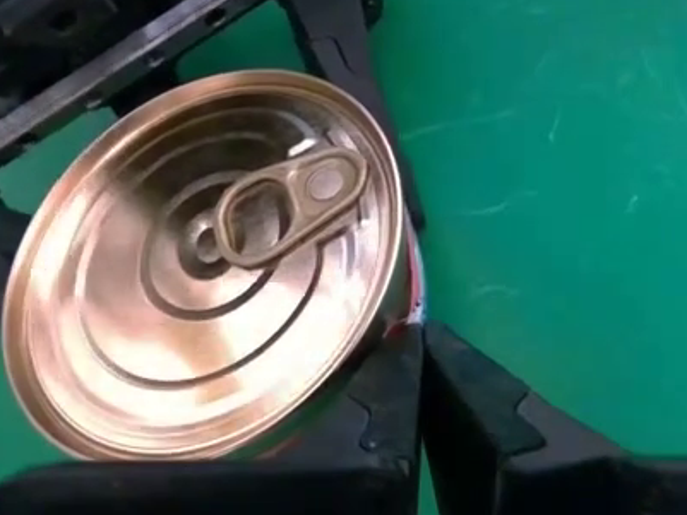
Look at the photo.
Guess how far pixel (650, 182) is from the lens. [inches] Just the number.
5.3

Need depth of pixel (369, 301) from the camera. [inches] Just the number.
3.9

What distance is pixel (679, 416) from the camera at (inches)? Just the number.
4.5

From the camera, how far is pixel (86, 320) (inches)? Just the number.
4.7

